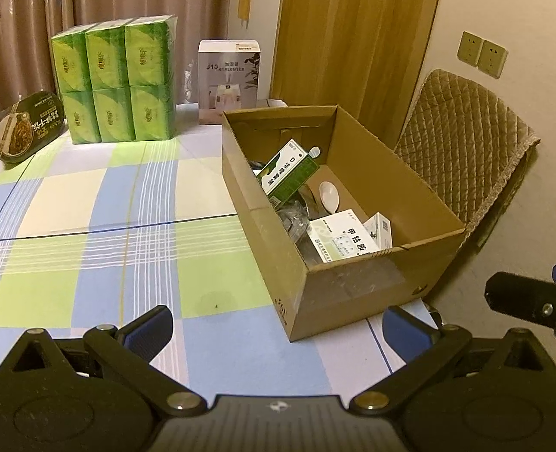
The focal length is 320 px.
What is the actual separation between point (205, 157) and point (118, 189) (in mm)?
181

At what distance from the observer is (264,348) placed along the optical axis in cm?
34.0

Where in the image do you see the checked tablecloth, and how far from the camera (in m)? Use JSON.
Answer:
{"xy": [82, 215], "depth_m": 0.459}

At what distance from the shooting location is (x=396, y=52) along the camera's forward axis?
0.840m

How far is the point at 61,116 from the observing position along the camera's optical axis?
0.618 metres

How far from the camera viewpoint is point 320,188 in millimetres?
541

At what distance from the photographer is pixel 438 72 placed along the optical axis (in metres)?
0.779

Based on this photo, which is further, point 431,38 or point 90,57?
point 431,38

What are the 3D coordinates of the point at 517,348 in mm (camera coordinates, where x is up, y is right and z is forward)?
(-38, 74, 73)

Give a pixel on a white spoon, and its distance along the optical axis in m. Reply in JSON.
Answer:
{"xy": [328, 194], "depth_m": 0.536}

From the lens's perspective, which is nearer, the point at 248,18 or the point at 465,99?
the point at 465,99

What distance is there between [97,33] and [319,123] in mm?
457

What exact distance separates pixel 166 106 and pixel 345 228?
44.0 centimetres

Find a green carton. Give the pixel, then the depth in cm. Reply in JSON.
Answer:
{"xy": [288, 172], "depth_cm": 40.8}

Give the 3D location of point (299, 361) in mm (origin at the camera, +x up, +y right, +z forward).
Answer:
(-149, 23, 331)

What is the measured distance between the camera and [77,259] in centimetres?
39.5

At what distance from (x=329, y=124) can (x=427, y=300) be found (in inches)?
30.58

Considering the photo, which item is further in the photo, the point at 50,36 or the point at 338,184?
the point at 50,36

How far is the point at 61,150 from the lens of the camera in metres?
0.587

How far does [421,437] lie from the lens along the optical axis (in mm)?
46
